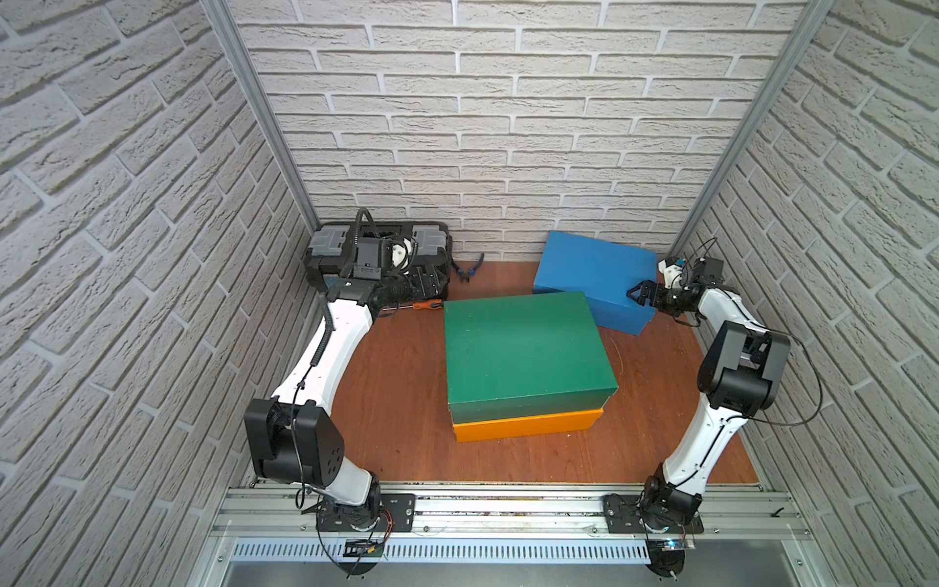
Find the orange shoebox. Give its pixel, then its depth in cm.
(465, 431), 78.3 cm
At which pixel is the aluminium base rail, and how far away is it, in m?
(491, 510), 0.772 m
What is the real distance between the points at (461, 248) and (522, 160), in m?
0.369
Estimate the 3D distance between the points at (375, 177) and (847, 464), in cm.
123.8
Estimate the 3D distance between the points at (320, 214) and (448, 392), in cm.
76.3
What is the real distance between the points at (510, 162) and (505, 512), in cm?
87.3
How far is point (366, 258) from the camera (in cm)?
62.5
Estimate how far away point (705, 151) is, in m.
0.958
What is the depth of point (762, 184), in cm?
85.6
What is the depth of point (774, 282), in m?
0.816
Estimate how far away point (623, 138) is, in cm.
93.1
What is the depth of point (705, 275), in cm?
81.1
